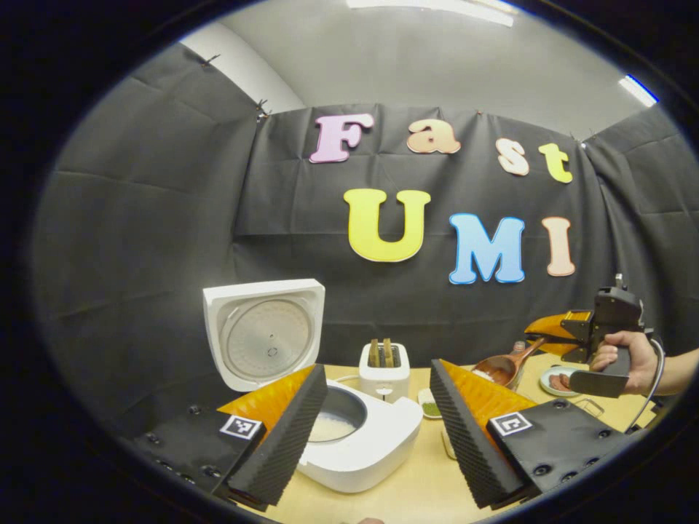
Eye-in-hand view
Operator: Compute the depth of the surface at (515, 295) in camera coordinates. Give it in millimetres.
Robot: 802 millimetres
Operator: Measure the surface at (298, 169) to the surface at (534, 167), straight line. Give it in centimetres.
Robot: 116.6 centimetres
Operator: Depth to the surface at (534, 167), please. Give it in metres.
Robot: 0.785 metres
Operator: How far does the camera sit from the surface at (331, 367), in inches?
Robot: 35.3 inches
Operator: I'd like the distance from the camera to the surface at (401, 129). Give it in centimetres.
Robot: 94.2 centimetres
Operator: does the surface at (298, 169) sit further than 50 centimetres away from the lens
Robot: Yes
